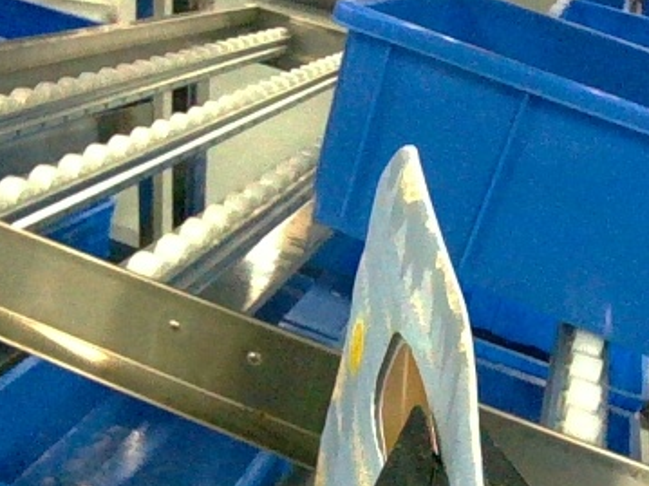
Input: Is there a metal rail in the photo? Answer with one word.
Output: Yes
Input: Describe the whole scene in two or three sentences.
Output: A metal rack holds sloping rails lined with white rollers, and a large blue plastic bin sits on the right side. More blue plastic is visible below and behind the rack. In the foreground, a pointed, pale blue-grey piece with worn-looking patches and an opening in it sticks up from the bottom edge.
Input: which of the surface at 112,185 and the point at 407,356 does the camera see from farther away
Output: The surface at 112,185
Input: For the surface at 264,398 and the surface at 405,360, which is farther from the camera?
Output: The surface at 264,398
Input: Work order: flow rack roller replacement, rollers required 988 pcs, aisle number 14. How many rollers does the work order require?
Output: 988 pcs
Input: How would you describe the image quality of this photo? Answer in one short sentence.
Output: The photo is grainy and somewhat soft, with visible noise.
